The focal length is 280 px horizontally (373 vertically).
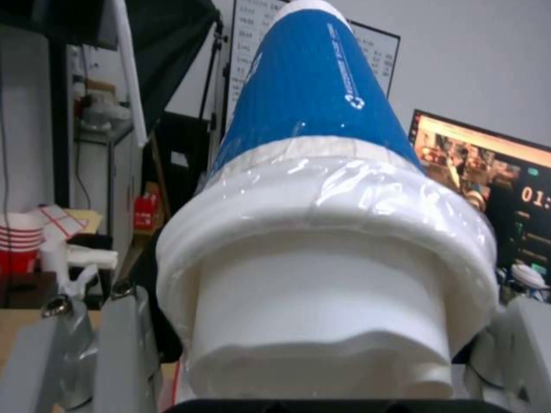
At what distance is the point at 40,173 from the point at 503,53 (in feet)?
12.727

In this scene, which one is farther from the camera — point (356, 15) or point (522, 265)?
point (356, 15)

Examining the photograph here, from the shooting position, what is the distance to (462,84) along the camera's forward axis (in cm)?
287.7

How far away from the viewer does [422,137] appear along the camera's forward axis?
1125mm

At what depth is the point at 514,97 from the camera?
120.88 inches

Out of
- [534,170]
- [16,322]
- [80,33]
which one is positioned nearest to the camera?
[16,322]

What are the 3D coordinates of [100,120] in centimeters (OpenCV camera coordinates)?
(-92.9, -34.4, 150.6)

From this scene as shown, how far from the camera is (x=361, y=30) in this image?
2.427 m

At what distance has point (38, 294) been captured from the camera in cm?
78.7

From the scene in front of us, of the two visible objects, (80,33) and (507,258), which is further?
(507,258)

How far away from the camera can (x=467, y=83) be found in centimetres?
288.7

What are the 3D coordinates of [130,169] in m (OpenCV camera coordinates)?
(-1.033, -0.198, 2.027)

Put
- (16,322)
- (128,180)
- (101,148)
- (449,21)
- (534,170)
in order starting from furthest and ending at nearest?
(449,21) → (128,180) → (101,148) → (534,170) → (16,322)

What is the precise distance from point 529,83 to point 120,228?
4138 millimetres

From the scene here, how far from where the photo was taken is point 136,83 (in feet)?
3.174

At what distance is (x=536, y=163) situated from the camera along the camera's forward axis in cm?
102.4

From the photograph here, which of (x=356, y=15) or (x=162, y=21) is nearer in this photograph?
(x=162, y=21)

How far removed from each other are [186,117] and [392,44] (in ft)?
6.214

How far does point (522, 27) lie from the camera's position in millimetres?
2883

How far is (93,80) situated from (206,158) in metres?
0.945

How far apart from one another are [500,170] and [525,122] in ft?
9.780

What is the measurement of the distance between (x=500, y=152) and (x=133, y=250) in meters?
2.346

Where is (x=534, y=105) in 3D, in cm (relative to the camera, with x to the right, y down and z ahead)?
(292.9, -85.5, 316.1)
